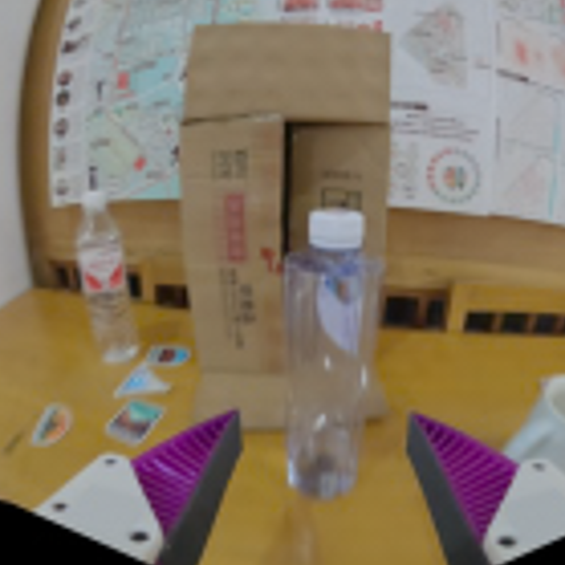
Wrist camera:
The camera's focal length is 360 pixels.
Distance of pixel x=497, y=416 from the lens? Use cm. 33.6
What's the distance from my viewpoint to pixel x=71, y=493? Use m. 0.075
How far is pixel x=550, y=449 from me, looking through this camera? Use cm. 20.1
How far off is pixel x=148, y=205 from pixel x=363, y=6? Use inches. 19.8
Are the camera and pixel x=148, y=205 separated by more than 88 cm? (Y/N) N
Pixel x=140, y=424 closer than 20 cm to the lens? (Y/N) N
